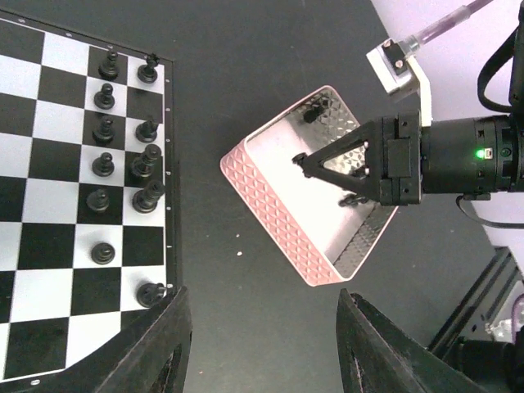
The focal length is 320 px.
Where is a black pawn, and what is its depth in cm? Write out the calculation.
Position in the image: (104, 100)
Edges: (104, 83), (104, 109)
Size in pixels = 109 - 83 = 26 px
True size: about 2.1 cm
Depth = focal length * true size / size in pixels = 320 * 2.1 / 26 = 25.8 cm
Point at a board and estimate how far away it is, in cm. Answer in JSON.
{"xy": [64, 303], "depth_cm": 21.2}
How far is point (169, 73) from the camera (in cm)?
30.9
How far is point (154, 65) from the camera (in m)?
0.278
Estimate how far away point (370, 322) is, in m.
0.071
